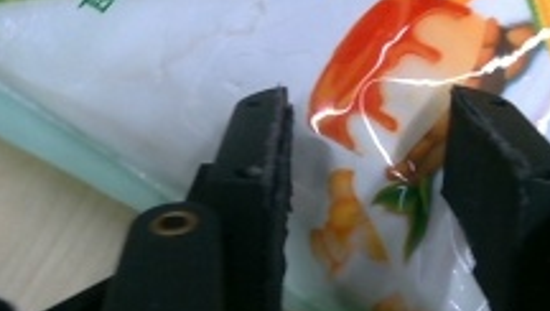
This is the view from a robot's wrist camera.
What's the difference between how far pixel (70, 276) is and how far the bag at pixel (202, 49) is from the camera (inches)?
approx. 1.6 inches
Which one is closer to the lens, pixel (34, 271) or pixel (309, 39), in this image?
pixel (309, 39)
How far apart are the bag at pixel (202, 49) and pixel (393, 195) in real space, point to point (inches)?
approx. 1.8 inches
